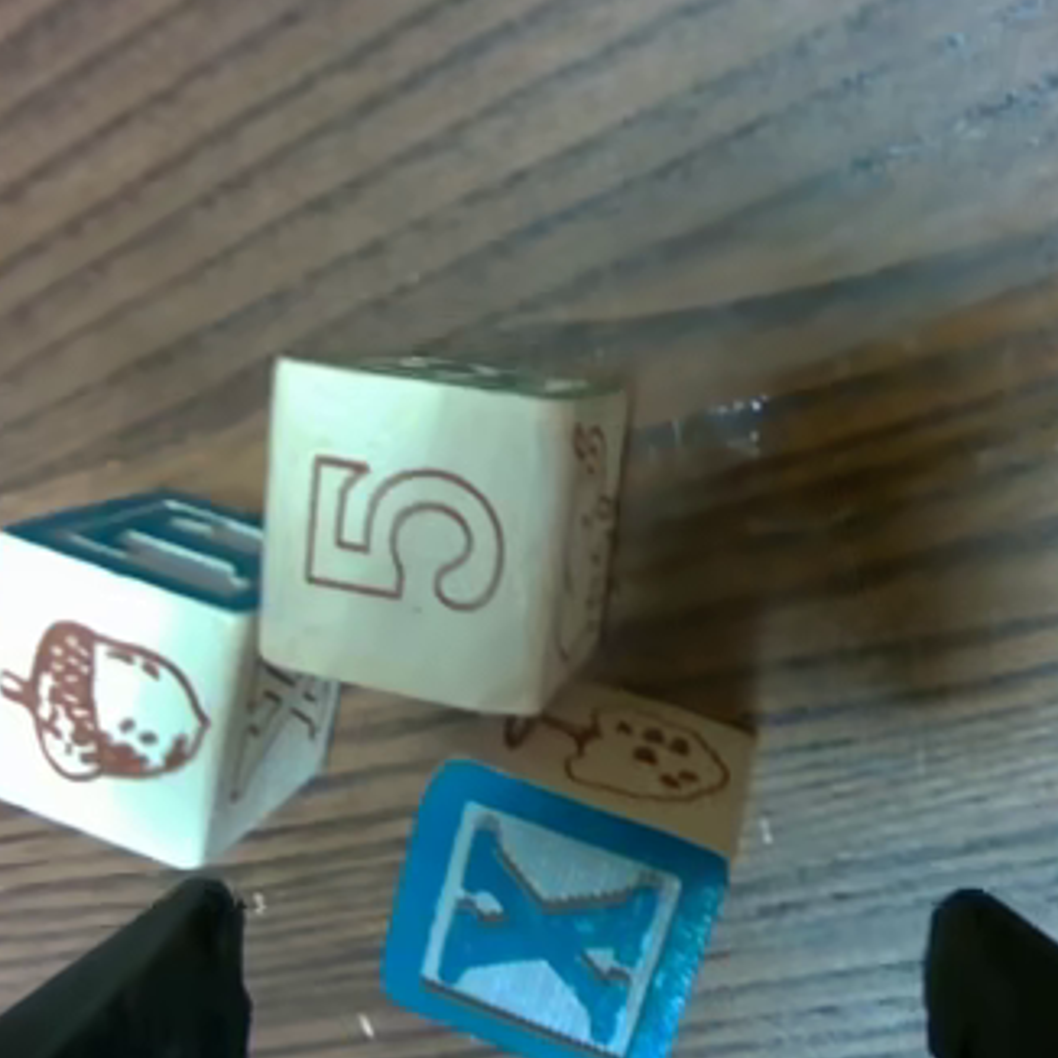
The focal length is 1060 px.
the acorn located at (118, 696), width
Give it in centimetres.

Something like 1.9 cm.

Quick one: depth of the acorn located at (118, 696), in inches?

Around 4.3 in.

